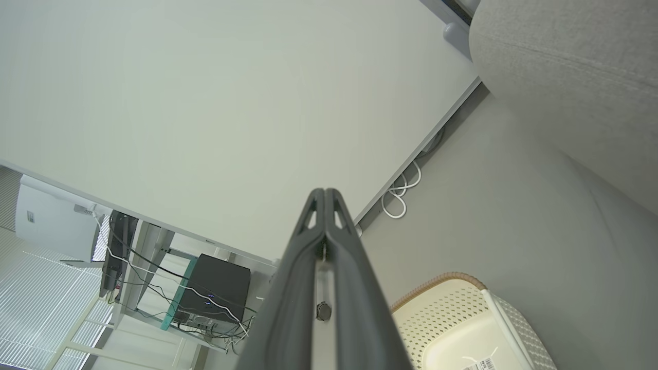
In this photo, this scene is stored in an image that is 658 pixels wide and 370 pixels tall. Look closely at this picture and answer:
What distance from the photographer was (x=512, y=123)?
1.984 feet

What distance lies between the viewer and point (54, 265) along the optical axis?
6.826ft

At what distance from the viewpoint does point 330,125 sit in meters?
0.714

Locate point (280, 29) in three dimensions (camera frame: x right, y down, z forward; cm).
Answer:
(-10.7, -35.7, 57.8)

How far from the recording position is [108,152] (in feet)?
2.334

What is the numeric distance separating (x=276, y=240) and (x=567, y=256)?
0.814m

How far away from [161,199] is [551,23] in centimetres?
97.6

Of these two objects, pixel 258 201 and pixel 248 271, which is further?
pixel 248 271

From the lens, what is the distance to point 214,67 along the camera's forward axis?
61.2 cm

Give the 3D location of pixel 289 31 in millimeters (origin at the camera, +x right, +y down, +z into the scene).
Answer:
(-87, -354, 581)

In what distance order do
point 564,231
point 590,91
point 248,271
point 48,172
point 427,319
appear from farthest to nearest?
1. point 248,271
2. point 48,172
3. point 427,319
4. point 564,231
5. point 590,91

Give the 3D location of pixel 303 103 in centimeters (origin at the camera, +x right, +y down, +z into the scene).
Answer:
(-6.3, -21.5, 67.5)

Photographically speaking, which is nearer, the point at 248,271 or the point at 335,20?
the point at 335,20

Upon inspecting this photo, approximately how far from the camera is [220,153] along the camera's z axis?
738 mm

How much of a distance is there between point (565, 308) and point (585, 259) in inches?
3.39

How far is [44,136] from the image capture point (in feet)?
2.201

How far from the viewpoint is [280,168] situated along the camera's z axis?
30.66 inches

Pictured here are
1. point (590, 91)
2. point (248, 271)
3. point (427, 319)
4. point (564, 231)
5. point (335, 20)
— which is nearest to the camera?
point (590, 91)

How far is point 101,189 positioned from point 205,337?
5.176 ft

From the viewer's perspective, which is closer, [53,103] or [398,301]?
[398,301]

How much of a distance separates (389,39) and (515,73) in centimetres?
40.2

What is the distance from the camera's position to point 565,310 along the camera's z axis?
0.376 m

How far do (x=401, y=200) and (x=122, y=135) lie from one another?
862 millimetres
